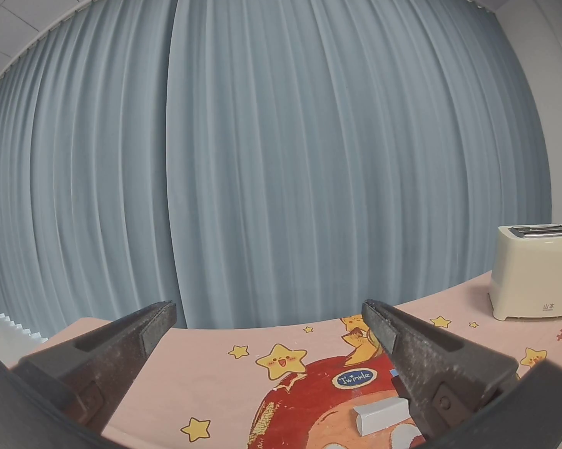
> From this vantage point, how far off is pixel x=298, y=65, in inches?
about 31.0 inches
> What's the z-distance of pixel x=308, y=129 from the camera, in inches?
about 32.8 inches
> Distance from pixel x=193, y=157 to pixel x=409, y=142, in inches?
about 42.0 inches
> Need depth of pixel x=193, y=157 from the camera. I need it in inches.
about 33.3 inches
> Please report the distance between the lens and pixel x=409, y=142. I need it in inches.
about 34.2 inches
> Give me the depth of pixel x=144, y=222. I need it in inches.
about 32.5 inches
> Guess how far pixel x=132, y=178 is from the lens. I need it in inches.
about 31.3 inches
